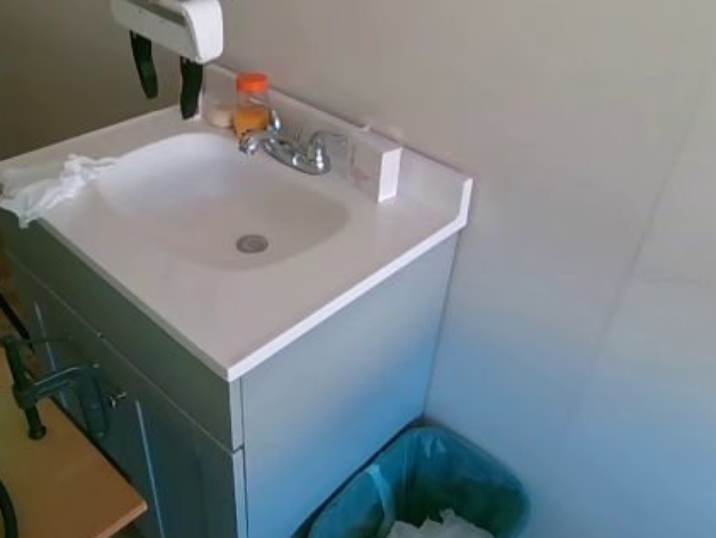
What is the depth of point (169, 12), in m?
0.827
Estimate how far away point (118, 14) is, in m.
0.903
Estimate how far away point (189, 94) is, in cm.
88.7
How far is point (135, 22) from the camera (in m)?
0.883
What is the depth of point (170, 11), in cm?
82.3
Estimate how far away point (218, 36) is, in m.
0.820
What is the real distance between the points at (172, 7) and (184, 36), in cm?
3.7
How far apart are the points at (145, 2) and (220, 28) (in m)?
0.116
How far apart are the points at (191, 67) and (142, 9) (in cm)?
9.8
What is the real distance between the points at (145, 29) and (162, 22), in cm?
4.4
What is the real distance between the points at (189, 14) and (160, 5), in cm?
7.1
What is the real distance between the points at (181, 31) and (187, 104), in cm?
10.6
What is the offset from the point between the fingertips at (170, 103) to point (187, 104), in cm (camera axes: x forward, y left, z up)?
-4.1, -3.2, -1.1
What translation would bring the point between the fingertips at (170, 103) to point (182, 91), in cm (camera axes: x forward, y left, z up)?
-5.4, -2.8, 0.4
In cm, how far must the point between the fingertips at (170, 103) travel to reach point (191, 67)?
9.4
